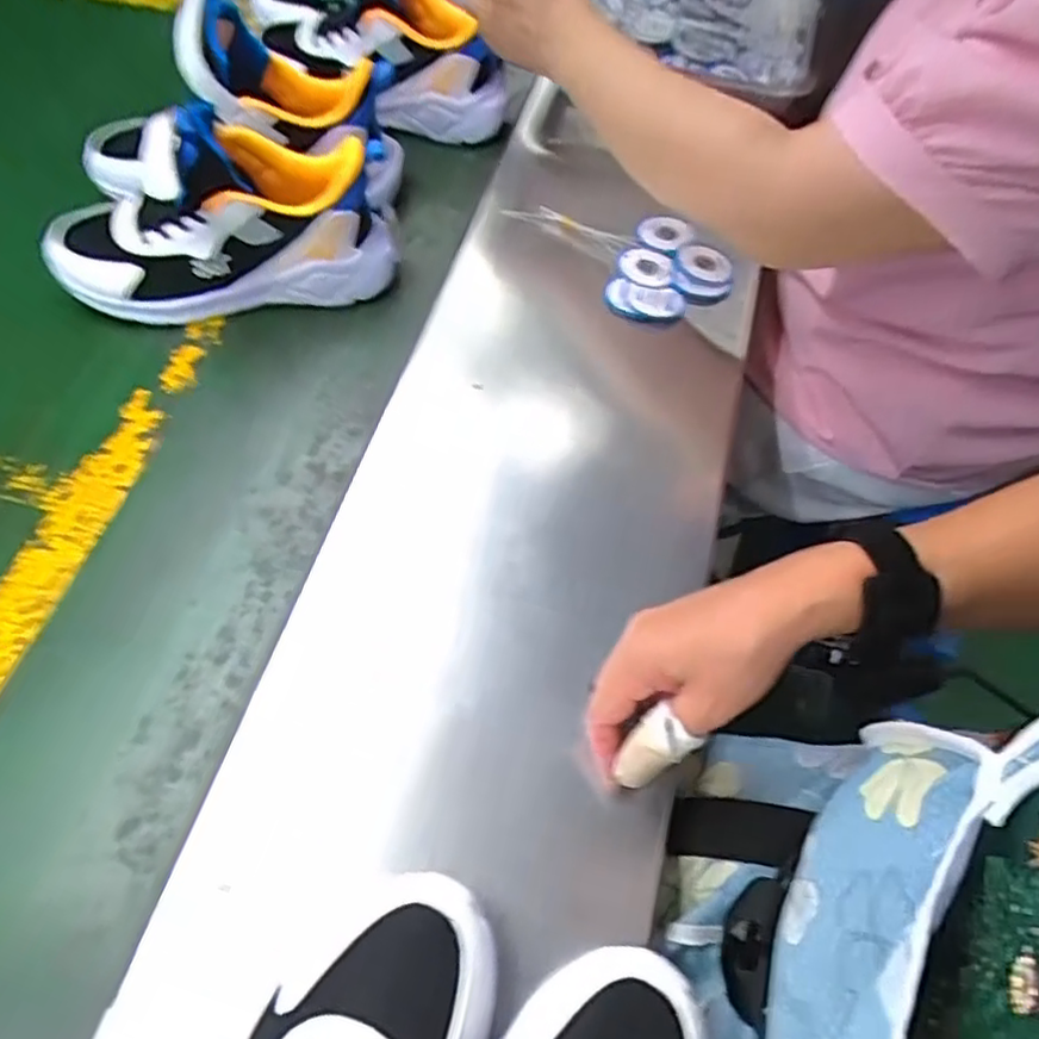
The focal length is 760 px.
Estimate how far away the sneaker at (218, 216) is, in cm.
56.0
